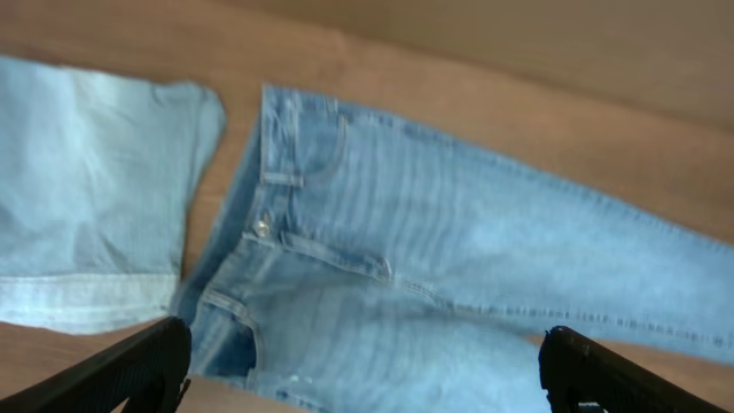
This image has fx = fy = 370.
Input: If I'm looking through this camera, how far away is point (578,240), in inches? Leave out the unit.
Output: 20.4
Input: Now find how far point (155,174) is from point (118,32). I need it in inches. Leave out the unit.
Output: 8.7
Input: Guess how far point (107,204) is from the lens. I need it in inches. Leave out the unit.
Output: 15.6
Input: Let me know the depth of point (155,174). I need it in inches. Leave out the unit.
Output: 15.7
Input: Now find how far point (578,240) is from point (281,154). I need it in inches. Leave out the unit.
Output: 16.6
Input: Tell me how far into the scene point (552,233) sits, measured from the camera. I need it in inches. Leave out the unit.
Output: 20.2
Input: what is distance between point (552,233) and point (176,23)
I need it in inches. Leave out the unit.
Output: 22.8
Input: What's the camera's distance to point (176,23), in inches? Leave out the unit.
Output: 19.1
